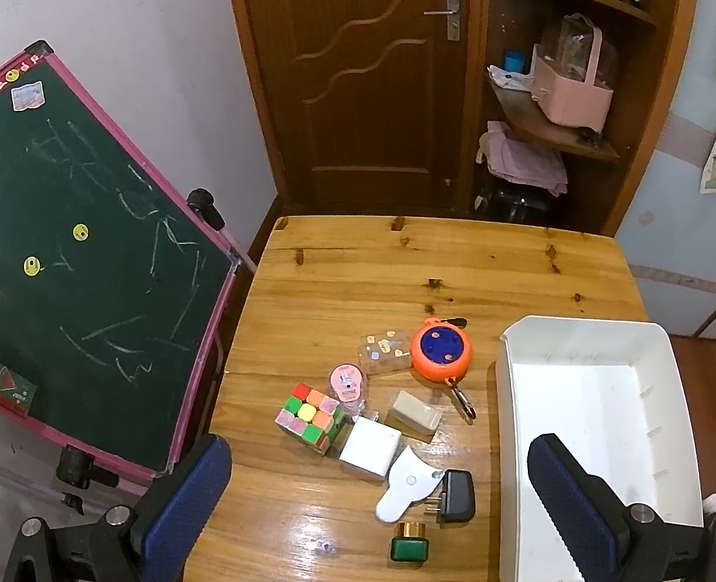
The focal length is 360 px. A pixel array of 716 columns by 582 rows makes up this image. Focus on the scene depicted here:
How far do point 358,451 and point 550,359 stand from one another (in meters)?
0.272

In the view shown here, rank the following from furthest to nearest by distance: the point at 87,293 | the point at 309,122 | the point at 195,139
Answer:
1. the point at 309,122
2. the point at 195,139
3. the point at 87,293

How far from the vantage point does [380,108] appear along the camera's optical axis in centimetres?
130.8

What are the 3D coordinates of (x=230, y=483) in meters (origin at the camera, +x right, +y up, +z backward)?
(-0.155, -0.223, -0.364)

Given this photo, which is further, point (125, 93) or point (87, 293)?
point (125, 93)

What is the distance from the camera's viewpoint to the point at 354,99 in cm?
129.4

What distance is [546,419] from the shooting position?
1.226 feet

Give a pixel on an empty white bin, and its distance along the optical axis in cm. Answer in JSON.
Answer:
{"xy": [598, 448], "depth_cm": 33.8}

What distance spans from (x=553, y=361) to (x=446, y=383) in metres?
0.151

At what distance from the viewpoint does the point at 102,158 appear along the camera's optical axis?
18.71 inches

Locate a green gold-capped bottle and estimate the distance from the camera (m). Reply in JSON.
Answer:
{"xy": [409, 543], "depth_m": 0.279}

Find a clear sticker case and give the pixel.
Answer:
[384,348]

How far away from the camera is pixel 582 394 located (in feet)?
1.267

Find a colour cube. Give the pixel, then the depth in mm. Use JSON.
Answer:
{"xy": [309, 417], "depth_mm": 359}

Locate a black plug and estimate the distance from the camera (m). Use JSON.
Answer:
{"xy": [457, 496], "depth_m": 0.314}

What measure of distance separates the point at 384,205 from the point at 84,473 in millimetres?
1557

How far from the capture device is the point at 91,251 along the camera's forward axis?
454 millimetres

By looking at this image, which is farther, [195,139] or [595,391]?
[195,139]

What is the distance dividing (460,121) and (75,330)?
1.397 meters

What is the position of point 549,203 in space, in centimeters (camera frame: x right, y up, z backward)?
(62.7, 30.7, -105.3)

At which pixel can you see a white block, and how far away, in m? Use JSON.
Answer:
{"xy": [371, 448], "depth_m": 0.353}

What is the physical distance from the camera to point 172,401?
1.802 feet

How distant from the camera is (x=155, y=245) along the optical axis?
575 mm
